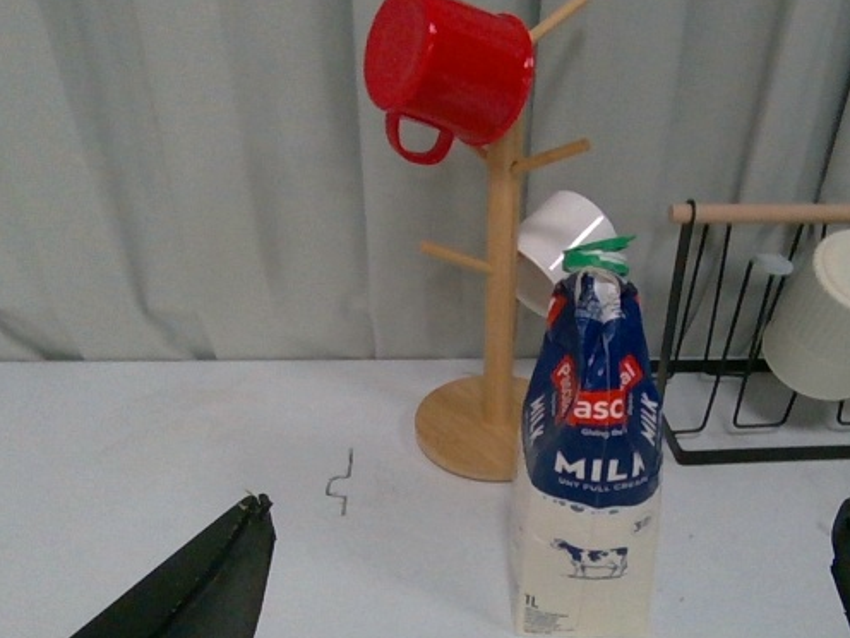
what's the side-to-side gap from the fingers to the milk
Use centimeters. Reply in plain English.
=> It's 4.2 cm right.
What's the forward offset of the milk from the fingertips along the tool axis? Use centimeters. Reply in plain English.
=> 16.3 cm from the fingertips.
